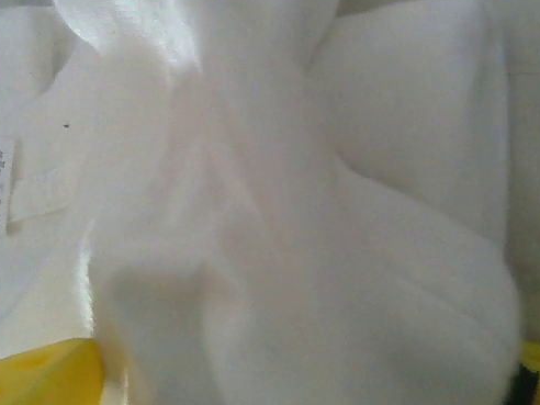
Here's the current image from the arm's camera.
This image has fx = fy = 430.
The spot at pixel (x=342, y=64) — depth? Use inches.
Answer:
3.6
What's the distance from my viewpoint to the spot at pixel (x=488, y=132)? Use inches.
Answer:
3.2
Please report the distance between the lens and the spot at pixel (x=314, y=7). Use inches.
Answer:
3.6
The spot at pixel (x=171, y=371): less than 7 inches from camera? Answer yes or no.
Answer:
Yes
